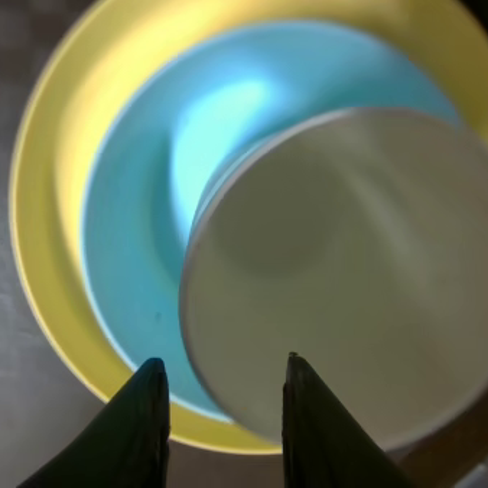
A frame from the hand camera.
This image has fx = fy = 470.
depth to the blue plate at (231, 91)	0.176 m.
